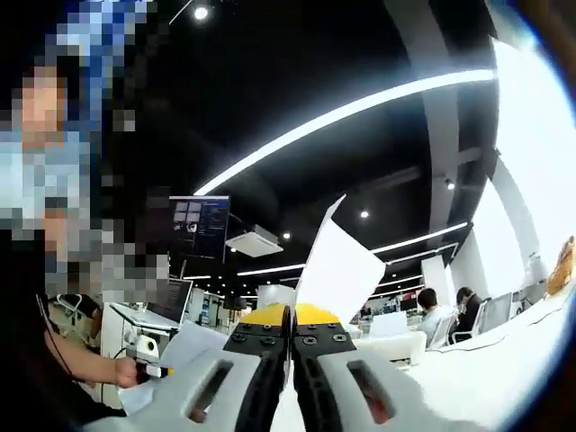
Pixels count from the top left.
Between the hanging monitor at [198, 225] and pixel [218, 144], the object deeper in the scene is pixel [218, 144].
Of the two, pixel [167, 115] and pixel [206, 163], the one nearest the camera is pixel [167, 115].
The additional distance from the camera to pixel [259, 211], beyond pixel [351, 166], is 0.87 m.
